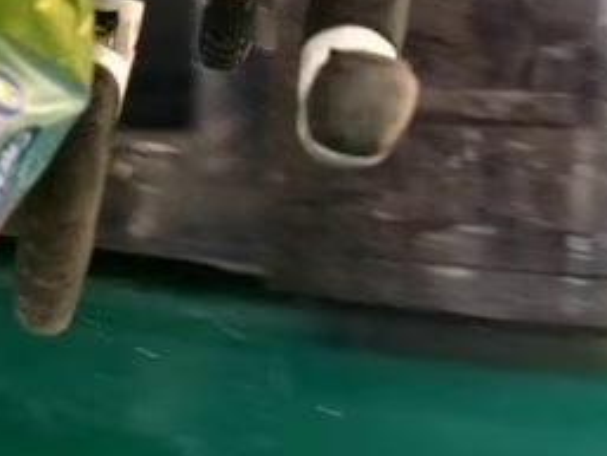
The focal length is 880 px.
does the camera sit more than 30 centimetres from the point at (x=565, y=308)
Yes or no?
no
